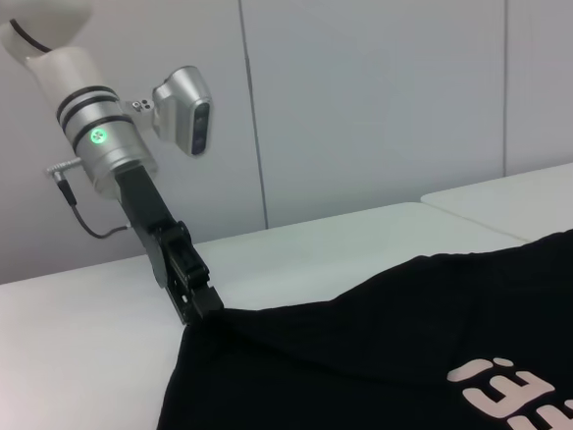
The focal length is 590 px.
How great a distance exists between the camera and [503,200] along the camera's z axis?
815mm

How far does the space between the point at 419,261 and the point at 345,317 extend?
0.14 meters

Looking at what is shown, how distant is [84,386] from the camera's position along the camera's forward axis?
467mm

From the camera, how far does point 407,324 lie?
1.614 feet

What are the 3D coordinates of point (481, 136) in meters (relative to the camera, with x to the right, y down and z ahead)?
(0.301, -0.121, 0.922)

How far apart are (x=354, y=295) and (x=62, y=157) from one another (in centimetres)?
44.2

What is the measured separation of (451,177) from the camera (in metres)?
0.93

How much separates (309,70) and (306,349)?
18.28 inches

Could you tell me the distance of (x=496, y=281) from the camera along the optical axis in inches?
21.98

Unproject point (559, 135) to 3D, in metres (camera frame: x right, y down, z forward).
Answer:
(0.440, -0.127, 0.961)

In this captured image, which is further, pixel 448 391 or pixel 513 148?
pixel 513 148

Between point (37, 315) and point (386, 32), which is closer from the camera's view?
point (37, 315)

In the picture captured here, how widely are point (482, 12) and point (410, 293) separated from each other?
50.8cm

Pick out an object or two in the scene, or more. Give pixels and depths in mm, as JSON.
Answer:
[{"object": "cloth", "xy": [386, 364], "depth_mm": 439}, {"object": "pale wall", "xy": [366, 89], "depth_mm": 848}]

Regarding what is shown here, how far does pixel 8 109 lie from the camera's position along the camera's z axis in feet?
2.43

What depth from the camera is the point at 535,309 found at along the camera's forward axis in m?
0.50

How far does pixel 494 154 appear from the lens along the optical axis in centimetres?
93.8

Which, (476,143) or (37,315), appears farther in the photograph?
(476,143)
